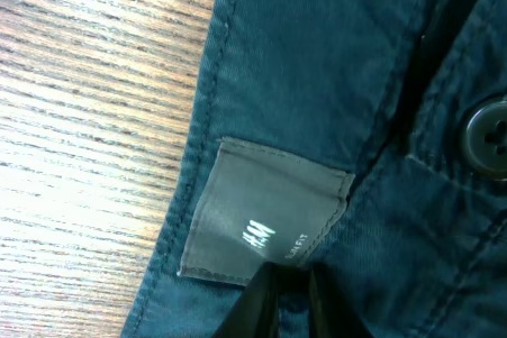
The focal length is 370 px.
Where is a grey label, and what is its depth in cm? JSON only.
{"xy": [262, 212], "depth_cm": 8.7}
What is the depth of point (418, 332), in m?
0.104
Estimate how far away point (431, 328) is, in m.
0.104
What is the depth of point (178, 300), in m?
0.097
